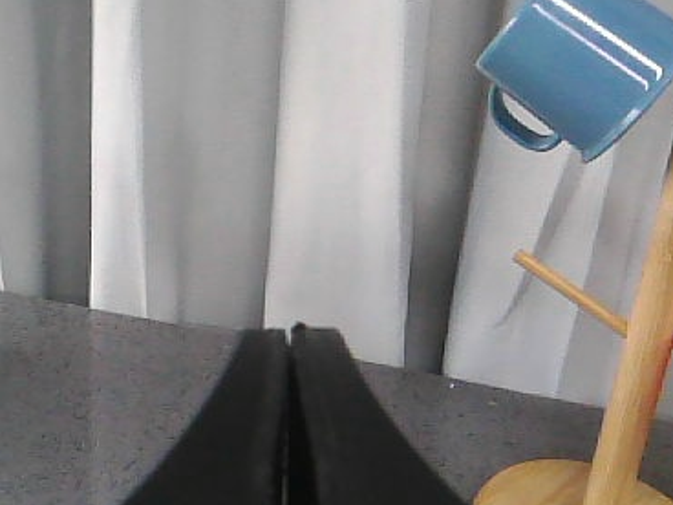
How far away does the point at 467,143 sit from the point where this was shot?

around 60.3 cm

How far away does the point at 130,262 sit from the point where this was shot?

around 66.0 cm

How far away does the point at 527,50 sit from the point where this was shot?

around 38.3 cm

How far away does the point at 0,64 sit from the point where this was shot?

around 61.8 cm

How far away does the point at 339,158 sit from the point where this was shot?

around 59.3 cm

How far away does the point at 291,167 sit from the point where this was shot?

around 61.0 cm

